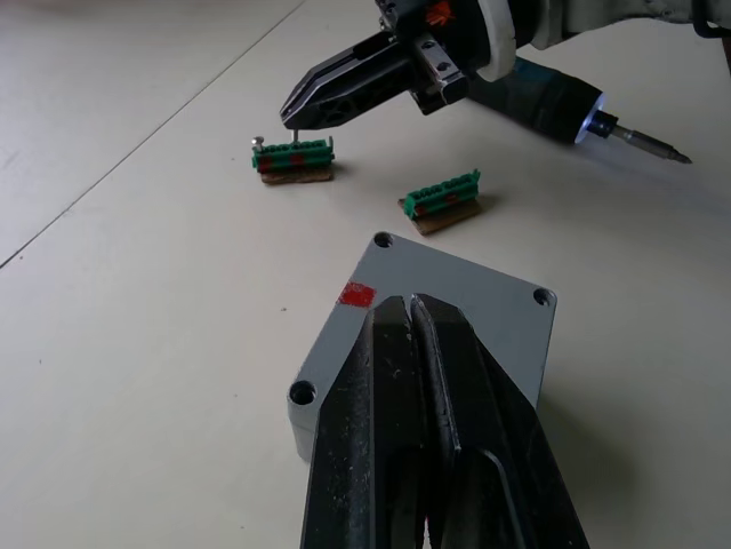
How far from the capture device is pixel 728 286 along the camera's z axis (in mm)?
247

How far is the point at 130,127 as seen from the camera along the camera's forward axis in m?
0.294

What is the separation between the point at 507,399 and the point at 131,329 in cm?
19.1

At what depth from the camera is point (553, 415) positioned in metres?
0.196

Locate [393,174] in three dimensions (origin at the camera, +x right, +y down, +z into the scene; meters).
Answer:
(0.018, -0.063, 0.285)

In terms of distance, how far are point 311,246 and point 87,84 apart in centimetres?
22.0

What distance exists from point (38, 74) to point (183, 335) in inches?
10.08

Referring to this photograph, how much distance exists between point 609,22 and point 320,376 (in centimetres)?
21.5

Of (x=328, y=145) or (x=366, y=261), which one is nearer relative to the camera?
(x=366, y=261)

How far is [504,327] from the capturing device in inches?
6.10

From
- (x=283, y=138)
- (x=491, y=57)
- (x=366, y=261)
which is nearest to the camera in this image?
(x=366, y=261)

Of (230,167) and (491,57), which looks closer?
(491,57)

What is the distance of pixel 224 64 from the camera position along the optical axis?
34.5 centimetres

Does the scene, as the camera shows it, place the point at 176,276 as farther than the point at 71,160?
No

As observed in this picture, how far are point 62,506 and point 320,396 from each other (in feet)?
0.364

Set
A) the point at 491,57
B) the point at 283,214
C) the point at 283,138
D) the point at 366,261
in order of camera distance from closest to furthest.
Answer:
the point at 366,261 < the point at 491,57 < the point at 283,214 < the point at 283,138

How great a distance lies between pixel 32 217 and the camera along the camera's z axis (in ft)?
0.798

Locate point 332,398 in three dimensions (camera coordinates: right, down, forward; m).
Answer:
(-0.005, 0.019, 0.066)

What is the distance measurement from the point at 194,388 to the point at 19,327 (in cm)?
9.0

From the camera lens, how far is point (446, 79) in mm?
201

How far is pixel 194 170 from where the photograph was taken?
10.78 inches

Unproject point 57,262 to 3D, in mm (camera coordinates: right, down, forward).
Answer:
(-158, -5, 227)

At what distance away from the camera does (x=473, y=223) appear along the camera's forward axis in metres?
0.265
